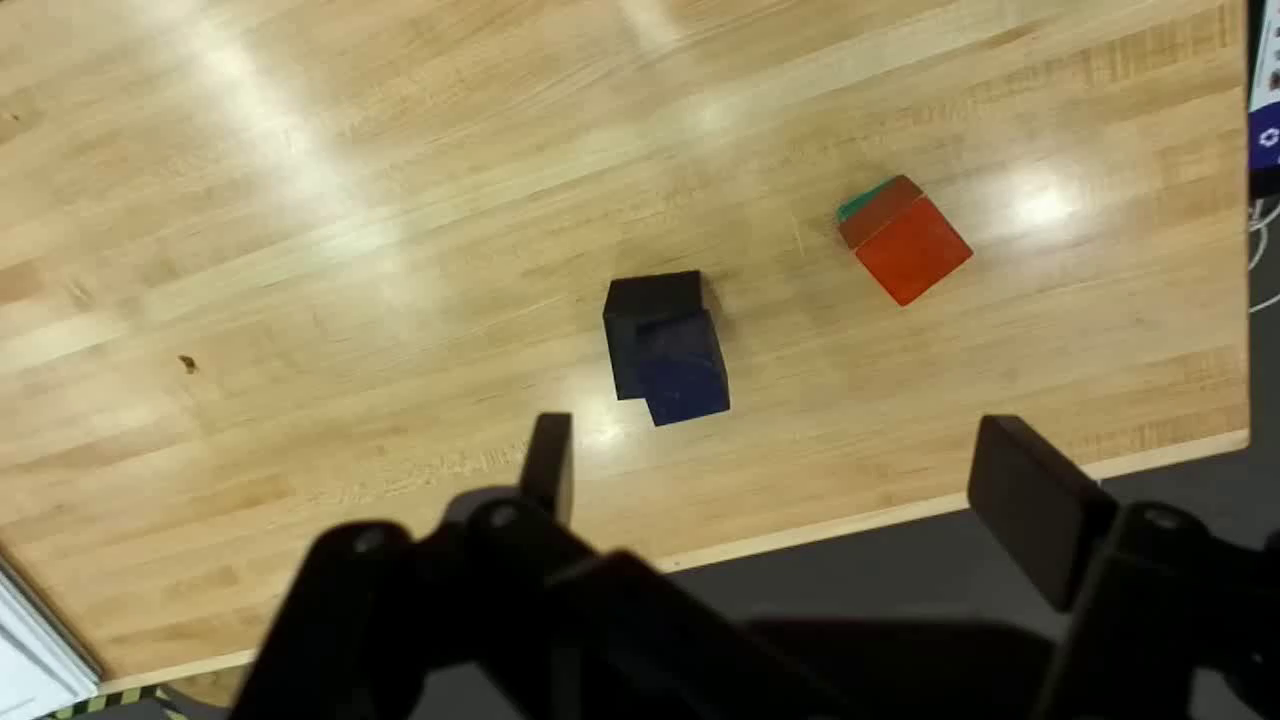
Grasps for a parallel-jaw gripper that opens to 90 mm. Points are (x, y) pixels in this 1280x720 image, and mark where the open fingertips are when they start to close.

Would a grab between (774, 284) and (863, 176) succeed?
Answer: No

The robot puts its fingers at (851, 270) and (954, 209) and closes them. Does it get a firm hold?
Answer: Yes

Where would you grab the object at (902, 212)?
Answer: [[851, 276], [952, 200]]

